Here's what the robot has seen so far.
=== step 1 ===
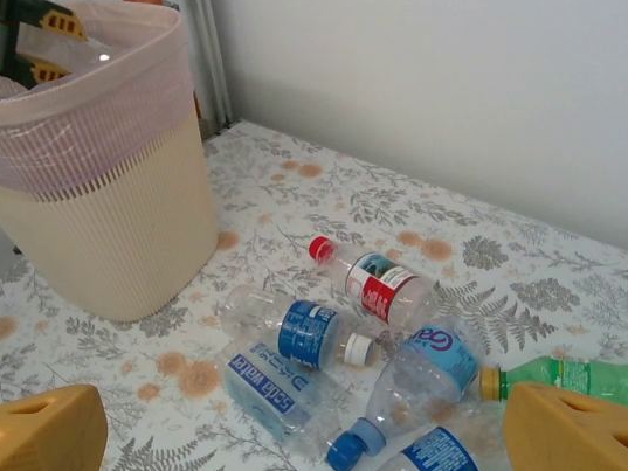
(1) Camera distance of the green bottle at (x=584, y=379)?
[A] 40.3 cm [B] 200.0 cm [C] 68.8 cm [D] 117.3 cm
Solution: [A] 40.3 cm
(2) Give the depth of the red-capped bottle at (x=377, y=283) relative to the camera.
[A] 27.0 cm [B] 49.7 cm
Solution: [B] 49.7 cm
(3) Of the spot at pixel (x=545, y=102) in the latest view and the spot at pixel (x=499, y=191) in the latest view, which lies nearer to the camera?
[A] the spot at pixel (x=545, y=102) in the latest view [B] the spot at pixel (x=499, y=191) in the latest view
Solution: [A] the spot at pixel (x=545, y=102) in the latest view
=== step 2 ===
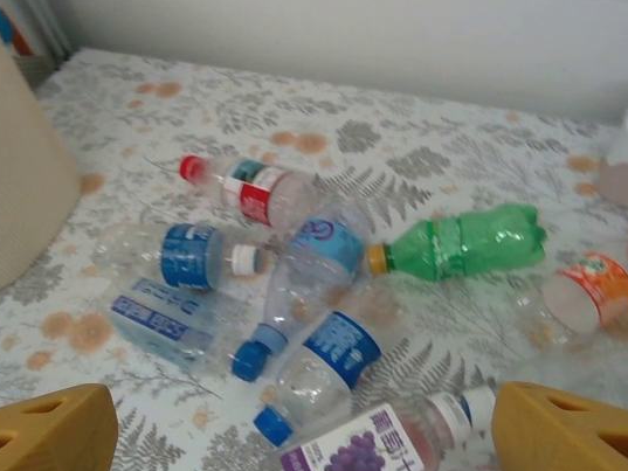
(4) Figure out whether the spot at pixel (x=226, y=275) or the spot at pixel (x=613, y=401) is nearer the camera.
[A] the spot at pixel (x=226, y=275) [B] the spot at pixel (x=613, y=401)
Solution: [B] the spot at pixel (x=613, y=401)
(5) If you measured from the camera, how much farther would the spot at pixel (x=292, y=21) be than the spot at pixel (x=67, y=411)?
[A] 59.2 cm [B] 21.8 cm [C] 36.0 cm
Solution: [A] 59.2 cm
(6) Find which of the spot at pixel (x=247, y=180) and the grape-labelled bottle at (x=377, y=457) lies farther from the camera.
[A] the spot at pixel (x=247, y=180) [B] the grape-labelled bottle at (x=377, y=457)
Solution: [A] the spot at pixel (x=247, y=180)
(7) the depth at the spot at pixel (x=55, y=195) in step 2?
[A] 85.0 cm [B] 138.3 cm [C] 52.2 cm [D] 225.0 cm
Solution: [C] 52.2 cm
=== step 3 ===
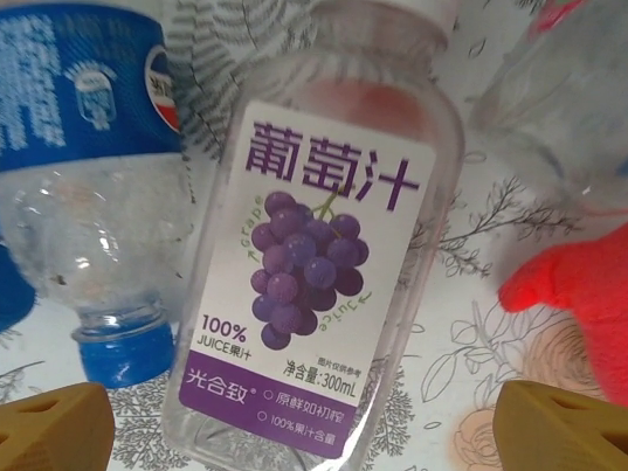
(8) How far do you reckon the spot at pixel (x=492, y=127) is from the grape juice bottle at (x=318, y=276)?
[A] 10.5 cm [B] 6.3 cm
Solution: [B] 6.3 cm
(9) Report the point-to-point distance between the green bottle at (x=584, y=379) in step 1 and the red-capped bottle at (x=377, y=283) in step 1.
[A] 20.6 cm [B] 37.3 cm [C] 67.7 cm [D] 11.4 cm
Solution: [A] 20.6 cm
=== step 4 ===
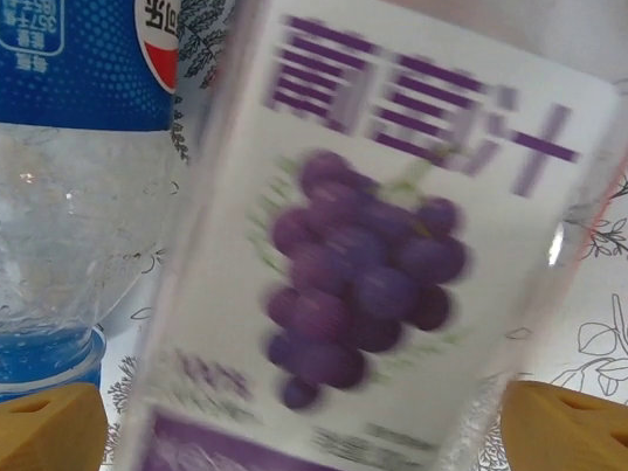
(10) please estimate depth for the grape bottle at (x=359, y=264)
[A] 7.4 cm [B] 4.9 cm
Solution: [A] 7.4 cm
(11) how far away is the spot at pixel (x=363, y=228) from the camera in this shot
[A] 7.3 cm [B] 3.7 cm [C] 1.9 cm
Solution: [A] 7.3 cm
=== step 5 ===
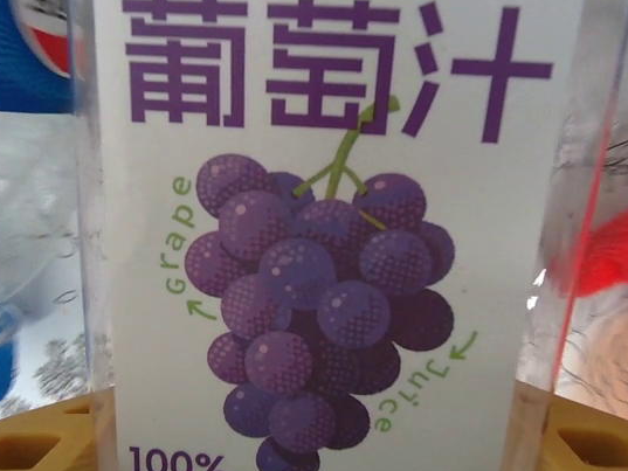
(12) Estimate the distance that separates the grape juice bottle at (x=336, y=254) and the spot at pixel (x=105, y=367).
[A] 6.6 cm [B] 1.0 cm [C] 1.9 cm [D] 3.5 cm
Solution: [D] 3.5 cm
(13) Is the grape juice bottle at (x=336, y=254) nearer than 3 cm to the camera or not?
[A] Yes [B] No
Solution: [B] No
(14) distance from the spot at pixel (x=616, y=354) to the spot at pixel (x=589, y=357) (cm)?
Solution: 0.6 cm.
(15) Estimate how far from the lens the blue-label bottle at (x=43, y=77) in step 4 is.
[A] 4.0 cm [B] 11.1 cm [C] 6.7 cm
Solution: [C] 6.7 cm
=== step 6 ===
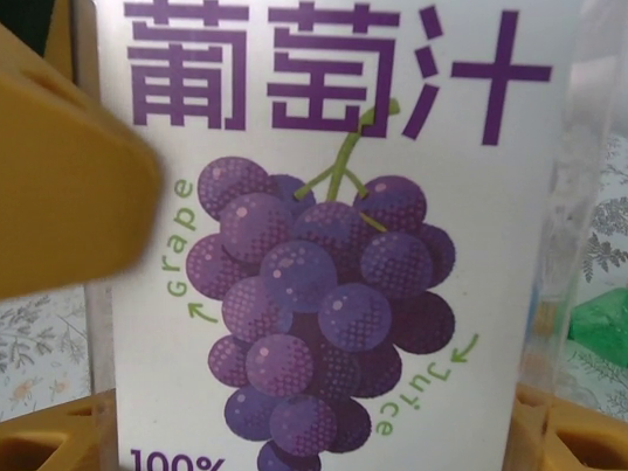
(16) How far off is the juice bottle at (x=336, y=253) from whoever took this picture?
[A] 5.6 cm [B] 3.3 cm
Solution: [A] 5.6 cm
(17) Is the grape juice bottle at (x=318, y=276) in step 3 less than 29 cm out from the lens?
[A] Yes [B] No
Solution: [A] Yes
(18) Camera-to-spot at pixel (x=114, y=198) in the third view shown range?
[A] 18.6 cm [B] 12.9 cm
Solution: [B] 12.9 cm
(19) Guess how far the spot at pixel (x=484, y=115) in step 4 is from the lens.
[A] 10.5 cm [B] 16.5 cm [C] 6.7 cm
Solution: [C] 6.7 cm
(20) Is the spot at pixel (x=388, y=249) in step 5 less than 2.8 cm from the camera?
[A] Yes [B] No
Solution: [B] No
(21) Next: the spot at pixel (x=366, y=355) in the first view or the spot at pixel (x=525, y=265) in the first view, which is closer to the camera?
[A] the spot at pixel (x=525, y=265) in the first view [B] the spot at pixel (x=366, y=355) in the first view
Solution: [B] the spot at pixel (x=366, y=355) in the first view
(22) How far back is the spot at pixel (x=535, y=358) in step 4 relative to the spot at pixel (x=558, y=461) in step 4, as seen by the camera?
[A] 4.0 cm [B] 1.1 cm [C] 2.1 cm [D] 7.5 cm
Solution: [A] 4.0 cm
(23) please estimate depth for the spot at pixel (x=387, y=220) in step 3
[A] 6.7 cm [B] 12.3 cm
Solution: [B] 12.3 cm
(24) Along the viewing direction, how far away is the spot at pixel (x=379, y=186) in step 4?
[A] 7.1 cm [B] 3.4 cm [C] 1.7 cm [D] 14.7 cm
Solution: [A] 7.1 cm
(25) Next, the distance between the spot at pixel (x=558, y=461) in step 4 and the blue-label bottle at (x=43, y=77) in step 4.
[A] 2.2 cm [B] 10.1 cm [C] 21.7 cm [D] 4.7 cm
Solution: [B] 10.1 cm
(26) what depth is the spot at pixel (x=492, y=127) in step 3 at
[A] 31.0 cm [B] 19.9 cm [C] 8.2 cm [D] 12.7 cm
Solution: [D] 12.7 cm
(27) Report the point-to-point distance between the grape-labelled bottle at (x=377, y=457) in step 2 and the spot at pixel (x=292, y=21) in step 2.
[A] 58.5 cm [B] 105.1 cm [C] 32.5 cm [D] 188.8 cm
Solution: [A] 58.5 cm
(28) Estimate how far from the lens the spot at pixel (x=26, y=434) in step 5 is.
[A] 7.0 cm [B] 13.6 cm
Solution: [A] 7.0 cm
